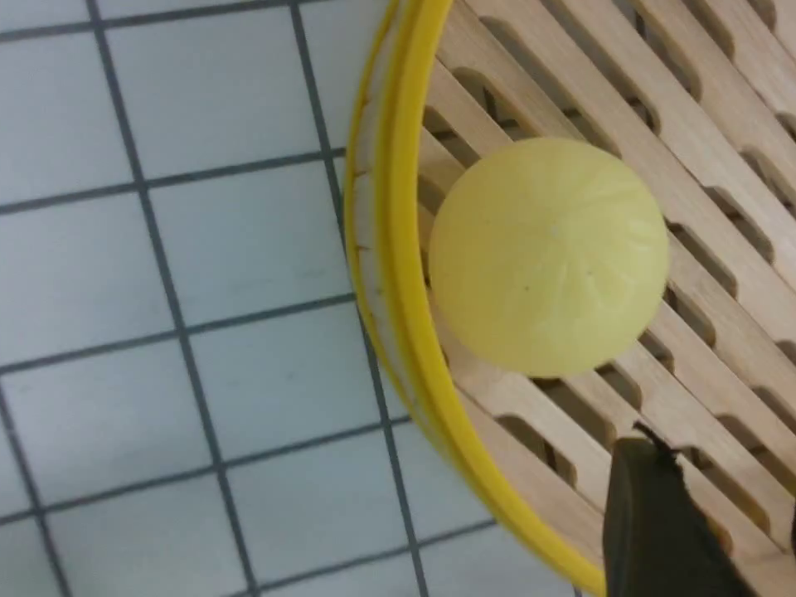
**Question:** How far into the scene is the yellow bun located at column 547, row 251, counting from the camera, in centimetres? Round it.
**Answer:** about 16 cm

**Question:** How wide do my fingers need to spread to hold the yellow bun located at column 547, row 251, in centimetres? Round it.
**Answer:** about 5 cm

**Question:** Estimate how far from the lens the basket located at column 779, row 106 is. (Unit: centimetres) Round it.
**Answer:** about 21 cm

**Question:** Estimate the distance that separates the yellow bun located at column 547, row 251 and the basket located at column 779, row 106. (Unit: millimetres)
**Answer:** about 97 mm

